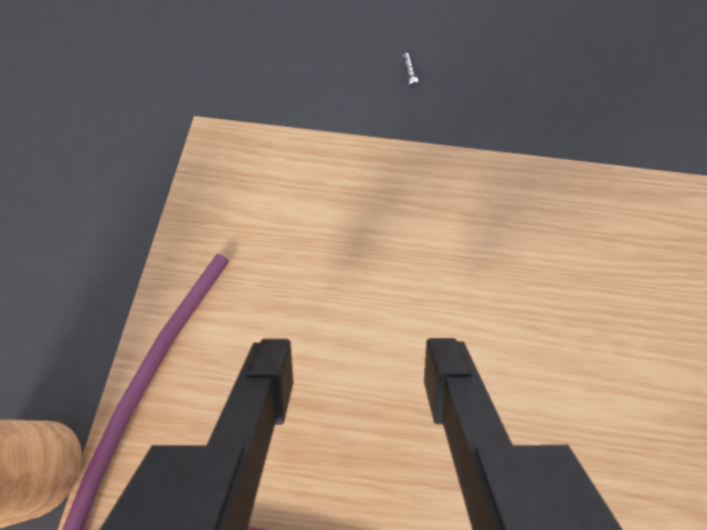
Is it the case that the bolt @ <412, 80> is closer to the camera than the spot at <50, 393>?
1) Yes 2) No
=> 2)
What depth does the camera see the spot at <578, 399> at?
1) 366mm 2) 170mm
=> 2)
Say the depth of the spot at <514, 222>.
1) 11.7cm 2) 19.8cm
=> 2)
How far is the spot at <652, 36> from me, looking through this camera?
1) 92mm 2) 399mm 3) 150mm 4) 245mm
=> 4)
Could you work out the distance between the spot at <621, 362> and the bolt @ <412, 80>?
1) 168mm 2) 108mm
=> 1)
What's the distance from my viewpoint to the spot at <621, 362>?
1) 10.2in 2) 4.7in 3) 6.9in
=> 3)
